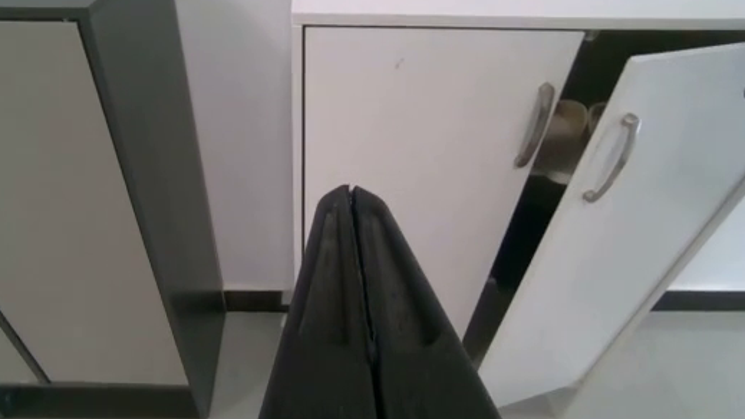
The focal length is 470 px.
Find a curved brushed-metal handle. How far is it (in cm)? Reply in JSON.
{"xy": [546, 92], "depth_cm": 39.1}
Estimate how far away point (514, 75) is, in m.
0.39
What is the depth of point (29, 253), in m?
0.51
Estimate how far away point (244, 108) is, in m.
0.67
